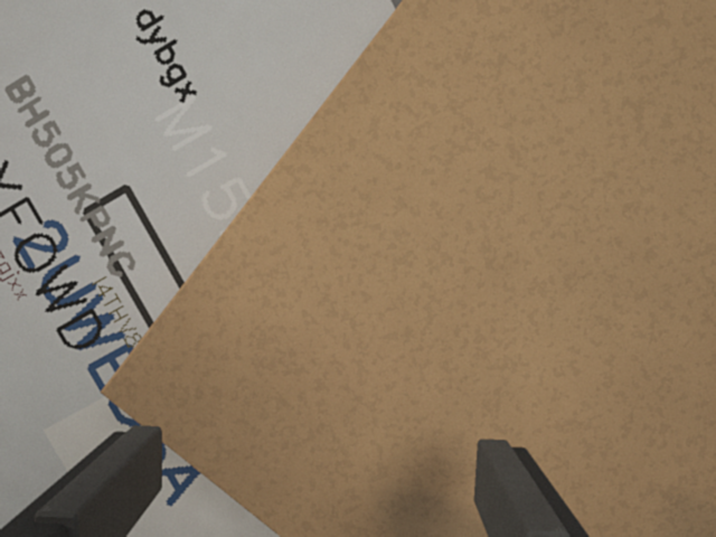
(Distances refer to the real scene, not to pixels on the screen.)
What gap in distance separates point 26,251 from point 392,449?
14.1cm

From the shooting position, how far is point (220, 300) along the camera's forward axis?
0.431 feet

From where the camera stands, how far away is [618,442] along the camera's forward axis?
0.423 ft

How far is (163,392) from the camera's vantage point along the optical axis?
134 millimetres

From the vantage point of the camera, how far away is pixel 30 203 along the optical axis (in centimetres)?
17.2

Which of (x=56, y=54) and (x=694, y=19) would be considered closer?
(x=694, y=19)

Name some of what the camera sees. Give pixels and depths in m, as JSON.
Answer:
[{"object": "box", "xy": [467, 282], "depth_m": 0.127}]

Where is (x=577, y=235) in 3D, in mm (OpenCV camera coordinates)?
(55, -8, 125)

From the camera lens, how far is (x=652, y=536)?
130 mm

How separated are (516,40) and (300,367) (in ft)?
0.321

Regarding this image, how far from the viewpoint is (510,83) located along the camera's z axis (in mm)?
123

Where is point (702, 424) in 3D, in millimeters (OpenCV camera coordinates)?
(87, 40, 127)

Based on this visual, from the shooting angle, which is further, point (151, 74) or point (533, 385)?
point (151, 74)

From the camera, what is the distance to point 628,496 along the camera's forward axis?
5.11 inches

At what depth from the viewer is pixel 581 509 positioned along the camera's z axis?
131 millimetres

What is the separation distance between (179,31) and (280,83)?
37mm

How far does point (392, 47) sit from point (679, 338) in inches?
4.02

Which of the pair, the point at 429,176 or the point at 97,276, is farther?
the point at 97,276
